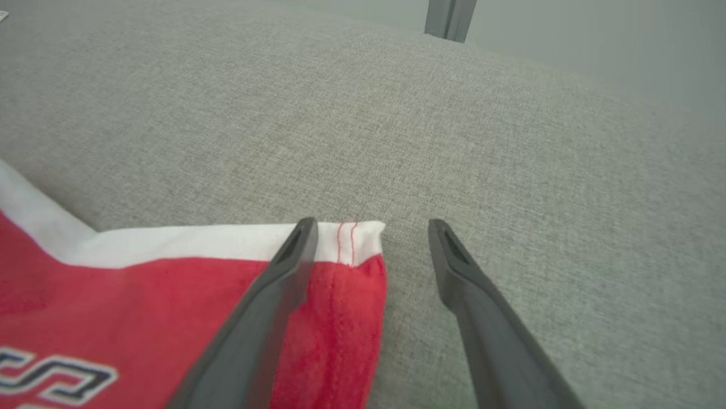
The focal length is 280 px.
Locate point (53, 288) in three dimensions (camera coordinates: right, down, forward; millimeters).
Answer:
(-116, 32, 99)

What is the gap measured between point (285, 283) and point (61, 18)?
1.160ft

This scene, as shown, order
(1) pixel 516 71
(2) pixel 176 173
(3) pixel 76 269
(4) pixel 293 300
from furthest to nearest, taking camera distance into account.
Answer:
(1) pixel 516 71
(2) pixel 176 173
(3) pixel 76 269
(4) pixel 293 300

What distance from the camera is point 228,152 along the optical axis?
0.138 metres

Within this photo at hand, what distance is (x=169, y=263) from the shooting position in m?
0.104

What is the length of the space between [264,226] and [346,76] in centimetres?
11.4

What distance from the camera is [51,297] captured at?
96 mm

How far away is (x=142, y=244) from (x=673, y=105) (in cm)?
32.8

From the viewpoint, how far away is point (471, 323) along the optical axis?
2.67 inches

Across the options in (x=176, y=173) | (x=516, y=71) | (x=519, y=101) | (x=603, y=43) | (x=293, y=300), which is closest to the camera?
(x=293, y=300)

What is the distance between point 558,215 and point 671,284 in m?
0.049

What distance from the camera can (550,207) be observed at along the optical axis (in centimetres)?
12.5

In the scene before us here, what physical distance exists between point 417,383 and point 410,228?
0.054 meters

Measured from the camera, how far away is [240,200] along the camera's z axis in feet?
0.399

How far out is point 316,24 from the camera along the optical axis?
0.230 m

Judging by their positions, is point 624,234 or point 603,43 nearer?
point 624,234

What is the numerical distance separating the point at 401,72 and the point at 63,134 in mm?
199

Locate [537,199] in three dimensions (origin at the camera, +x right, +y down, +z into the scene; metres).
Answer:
(0.080, -0.002, 0.127)

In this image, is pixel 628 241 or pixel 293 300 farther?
pixel 628 241

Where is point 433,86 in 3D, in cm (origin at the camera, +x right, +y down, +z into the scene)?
(4.5, -7.3, 17.6)

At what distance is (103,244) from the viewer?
0.110m

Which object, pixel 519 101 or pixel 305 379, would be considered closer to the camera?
pixel 305 379

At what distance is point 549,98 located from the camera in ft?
0.584
